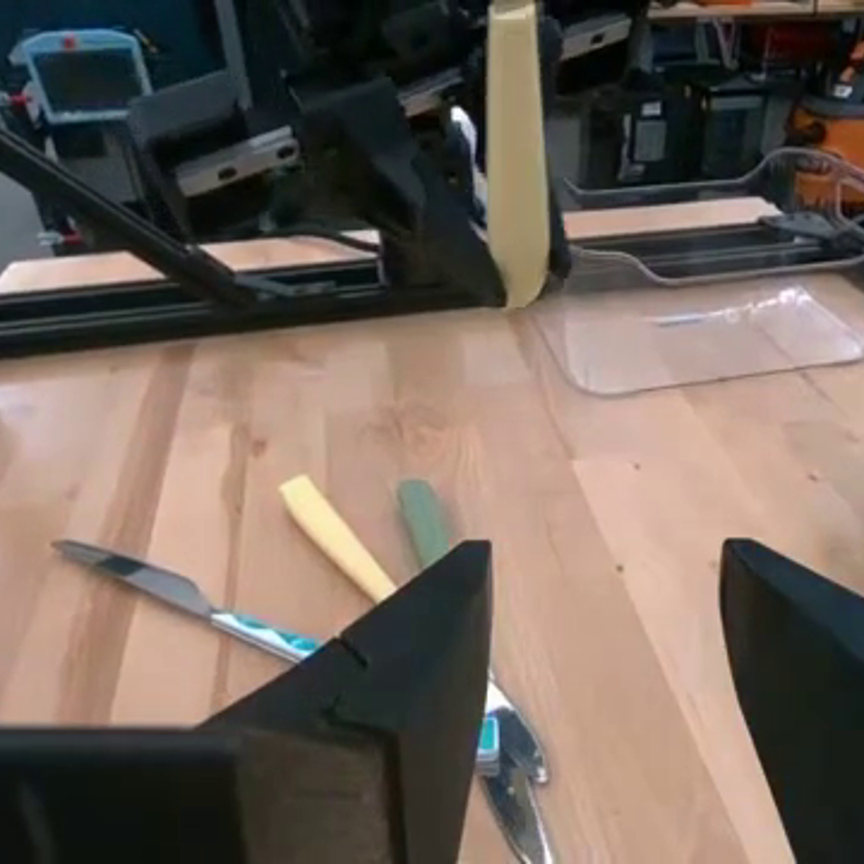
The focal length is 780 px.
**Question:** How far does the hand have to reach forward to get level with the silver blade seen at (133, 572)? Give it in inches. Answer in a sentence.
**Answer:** Measured along the approach axis, the fingertips are short of the silver blade seen at (133, 572) by 9.2 inches.

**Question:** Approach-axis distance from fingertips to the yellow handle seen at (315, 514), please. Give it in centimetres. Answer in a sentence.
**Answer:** The fingertips would come level with the yellow handle seen at (315, 514) after a forward move of 26.5 centimetres.

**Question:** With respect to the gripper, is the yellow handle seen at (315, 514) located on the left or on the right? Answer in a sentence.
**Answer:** Relative to the gripper, the yellow handle seen at (315, 514) is on the left.

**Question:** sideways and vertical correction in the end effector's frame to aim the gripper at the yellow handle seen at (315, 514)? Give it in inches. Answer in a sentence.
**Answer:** Aligning the claw with the yellow handle seen at (315, 514) in the tool frame takes 4.8 inches left and 4.9 inches down.

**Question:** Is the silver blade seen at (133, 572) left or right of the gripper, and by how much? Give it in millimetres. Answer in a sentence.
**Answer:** Lining my fingers up with the silver blade seen at (133, 572) takes a sideways move of 204 millimetres left.

